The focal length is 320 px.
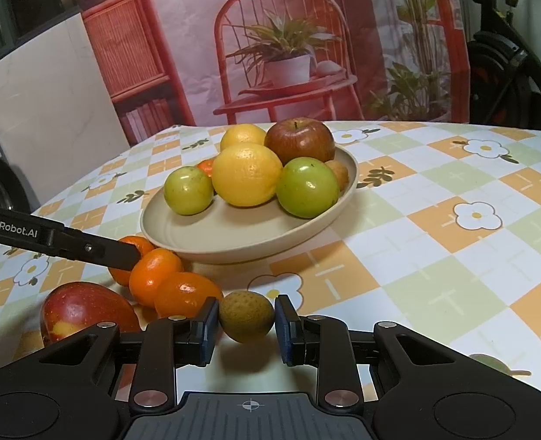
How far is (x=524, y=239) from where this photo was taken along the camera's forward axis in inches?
6.87

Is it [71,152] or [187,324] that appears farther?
[71,152]

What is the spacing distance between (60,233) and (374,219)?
21.4cm

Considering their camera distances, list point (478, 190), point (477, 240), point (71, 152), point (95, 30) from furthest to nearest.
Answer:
point (71, 152) → point (95, 30) → point (478, 190) → point (477, 240)

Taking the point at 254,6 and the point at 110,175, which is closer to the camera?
the point at 110,175

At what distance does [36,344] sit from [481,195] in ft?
1.25

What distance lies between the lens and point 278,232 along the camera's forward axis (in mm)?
247

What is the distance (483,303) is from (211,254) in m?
0.17

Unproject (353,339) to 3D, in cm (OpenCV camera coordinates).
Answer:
(2.4, 3.4, 8.7)

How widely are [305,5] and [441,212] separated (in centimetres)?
84.7

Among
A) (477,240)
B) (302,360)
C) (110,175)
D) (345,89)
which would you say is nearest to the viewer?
(302,360)

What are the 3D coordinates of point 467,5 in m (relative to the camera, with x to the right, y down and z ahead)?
(0.779, -0.827, 0.875)

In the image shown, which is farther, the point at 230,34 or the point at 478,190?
the point at 230,34

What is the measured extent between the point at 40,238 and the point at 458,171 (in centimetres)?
33.4

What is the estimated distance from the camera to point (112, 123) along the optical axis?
1.12m

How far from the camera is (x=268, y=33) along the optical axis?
828 millimetres

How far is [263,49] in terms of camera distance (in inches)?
33.46

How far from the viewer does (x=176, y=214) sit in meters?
0.31

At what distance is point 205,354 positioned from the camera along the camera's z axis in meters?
0.10

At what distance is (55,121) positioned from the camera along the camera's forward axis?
105.3cm

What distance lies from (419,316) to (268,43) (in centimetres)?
89.0

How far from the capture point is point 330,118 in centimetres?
99.3

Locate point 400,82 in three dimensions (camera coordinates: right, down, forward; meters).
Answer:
(0.447, -0.464, 0.975)
